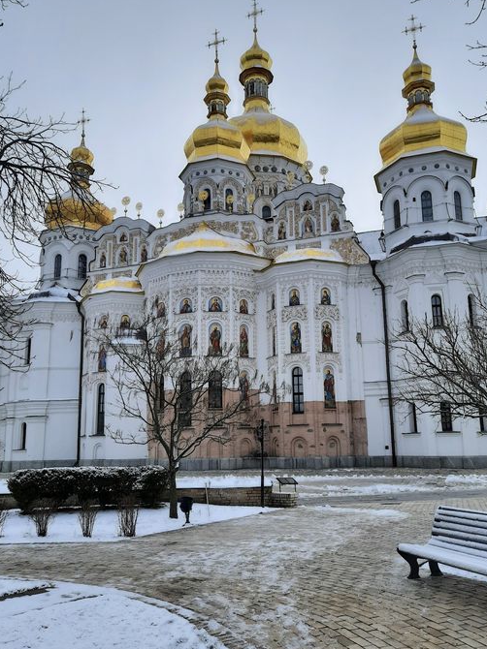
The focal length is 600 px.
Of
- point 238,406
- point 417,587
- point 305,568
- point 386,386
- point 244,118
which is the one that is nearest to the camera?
point 417,587

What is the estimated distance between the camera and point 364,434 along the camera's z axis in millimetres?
32955

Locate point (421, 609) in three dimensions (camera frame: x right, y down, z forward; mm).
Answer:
(1837, 2946, 6107)

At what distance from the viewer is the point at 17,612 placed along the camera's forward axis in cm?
619

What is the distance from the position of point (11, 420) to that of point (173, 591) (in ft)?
123

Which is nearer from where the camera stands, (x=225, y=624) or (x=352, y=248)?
(x=225, y=624)

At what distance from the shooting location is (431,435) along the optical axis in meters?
30.6

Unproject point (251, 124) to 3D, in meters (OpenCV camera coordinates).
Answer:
(0.68, -16.32, 48.94)

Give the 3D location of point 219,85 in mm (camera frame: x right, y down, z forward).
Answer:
(-1866, -18887, 47521)

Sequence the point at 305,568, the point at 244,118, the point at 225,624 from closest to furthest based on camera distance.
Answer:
the point at 225,624 < the point at 305,568 < the point at 244,118

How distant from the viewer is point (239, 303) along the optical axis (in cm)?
3556

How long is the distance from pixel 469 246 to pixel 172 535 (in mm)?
26320

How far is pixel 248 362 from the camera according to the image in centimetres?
3486

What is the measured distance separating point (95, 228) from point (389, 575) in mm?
44471

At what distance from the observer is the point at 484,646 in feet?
16.3

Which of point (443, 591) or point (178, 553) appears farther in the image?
point (178, 553)

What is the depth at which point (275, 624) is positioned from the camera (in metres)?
5.83

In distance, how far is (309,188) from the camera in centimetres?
3794

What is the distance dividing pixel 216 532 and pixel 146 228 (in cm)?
3422

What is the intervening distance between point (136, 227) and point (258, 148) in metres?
12.6

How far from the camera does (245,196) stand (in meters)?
42.3

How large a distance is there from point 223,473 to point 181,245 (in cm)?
1401

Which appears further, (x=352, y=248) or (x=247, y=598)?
(x=352, y=248)
